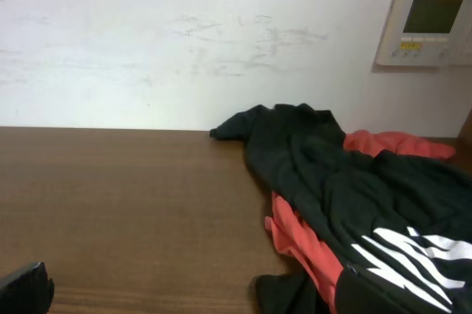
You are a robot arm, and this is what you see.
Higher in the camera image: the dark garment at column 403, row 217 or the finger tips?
The dark garment at column 403, row 217

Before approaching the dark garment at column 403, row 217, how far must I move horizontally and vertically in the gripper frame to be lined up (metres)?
Right by 0.232 metres and down by 0.121 metres

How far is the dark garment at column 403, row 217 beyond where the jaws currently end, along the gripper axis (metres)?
0.214 metres

